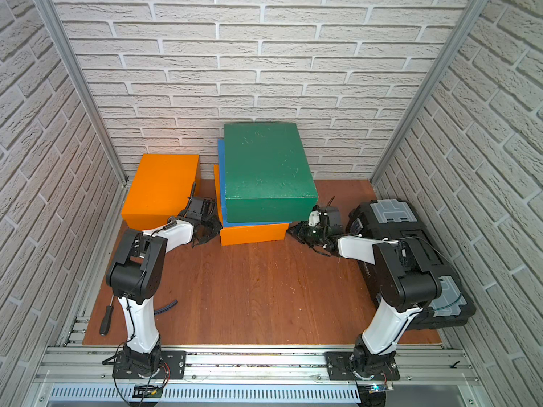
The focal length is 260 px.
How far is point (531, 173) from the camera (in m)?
0.59
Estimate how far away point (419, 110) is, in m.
0.96
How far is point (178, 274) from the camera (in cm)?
93.4
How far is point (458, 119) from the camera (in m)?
0.80
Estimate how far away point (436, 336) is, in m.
0.83
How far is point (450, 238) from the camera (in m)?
0.82
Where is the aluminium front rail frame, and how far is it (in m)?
(243, 375), 0.749 m
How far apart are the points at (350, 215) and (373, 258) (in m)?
0.45
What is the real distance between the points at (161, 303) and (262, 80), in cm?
83.5
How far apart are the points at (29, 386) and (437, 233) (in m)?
1.31
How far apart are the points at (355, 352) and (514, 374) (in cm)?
37.1
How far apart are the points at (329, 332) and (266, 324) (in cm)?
19.8
